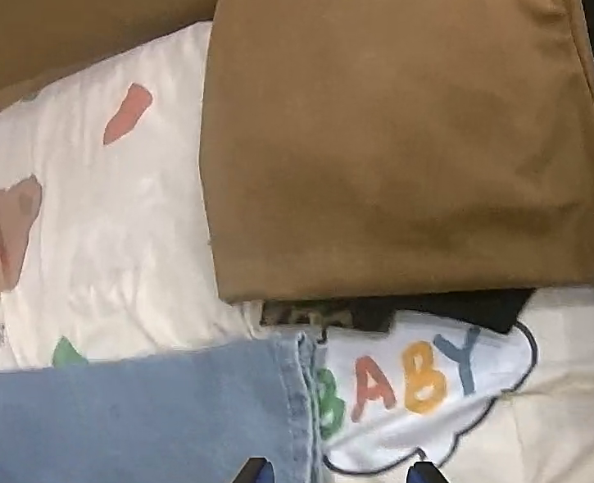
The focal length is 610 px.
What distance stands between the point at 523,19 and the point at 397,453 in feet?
1.017

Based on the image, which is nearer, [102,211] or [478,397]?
[478,397]

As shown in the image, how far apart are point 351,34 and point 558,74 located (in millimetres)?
142

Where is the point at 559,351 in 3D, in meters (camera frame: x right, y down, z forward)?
(0.162, 0.065, 0.349)

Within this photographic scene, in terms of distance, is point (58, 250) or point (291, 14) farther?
point (58, 250)

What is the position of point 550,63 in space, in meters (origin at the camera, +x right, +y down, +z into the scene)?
(0.161, -0.121, 0.364)

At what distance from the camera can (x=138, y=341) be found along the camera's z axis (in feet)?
1.625

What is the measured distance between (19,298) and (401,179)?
1.340ft

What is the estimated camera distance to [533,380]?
352mm

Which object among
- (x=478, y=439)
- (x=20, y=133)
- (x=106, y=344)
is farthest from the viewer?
(x=20, y=133)

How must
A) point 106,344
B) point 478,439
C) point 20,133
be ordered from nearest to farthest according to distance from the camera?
1. point 478,439
2. point 106,344
3. point 20,133

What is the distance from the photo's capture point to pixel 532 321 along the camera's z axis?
1.203ft

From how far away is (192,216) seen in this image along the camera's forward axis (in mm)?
522

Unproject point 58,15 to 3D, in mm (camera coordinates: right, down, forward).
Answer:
(-304, -291, 697)

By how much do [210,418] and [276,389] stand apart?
56 mm

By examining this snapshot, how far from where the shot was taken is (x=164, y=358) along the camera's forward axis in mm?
468

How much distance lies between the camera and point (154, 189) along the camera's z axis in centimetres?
55.8

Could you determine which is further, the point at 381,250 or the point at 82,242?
the point at 82,242

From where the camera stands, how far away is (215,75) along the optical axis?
44.0 cm

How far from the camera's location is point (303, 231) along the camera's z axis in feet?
1.319

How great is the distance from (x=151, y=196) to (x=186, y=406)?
0.206 metres

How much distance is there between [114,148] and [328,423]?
14.26 inches

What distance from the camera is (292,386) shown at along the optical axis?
42.0 centimetres
